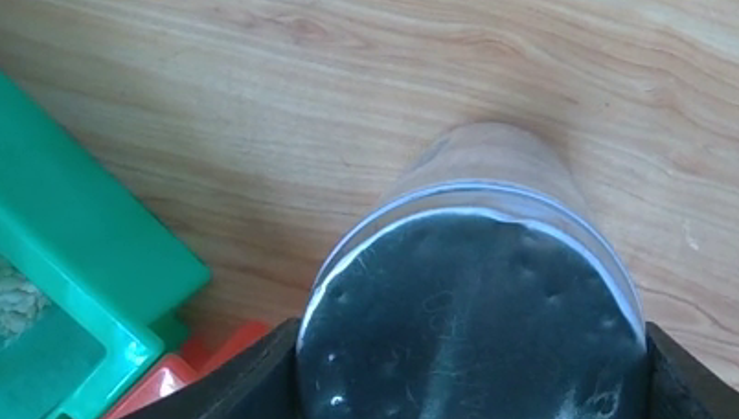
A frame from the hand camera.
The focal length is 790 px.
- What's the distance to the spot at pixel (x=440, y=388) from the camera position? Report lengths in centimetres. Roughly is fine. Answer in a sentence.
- The depth at the spot at pixel (x=440, y=388) is 12 centimeters.
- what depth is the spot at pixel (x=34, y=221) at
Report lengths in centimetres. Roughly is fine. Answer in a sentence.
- The spot at pixel (x=34, y=221) is at a depth of 22 centimeters.
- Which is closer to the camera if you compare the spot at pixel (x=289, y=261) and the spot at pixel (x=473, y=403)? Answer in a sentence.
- Measured from the camera, the closer of the spot at pixel (x=289, y=261) and the spot at pixel (x=473, y=403) is the spot at pixel (x=473, y=403).
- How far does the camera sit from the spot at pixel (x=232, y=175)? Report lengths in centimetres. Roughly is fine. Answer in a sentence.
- From the viewpoint of this photo, the spot at pixel (x=232, y=175) is 29 centimeters away.
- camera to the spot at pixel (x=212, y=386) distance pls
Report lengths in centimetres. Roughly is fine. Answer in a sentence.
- The photo places the spot at pixel (x=212, y=386) at a depth of 11 centimeters.
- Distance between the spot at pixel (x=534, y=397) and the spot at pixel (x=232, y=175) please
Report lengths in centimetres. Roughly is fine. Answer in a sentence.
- The Euclidean distance from the spot at pixel (x=534, y=397) to the spot at pixel (x=232, y=175) measures 19 centimeters.
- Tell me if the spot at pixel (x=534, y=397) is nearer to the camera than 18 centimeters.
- Yes
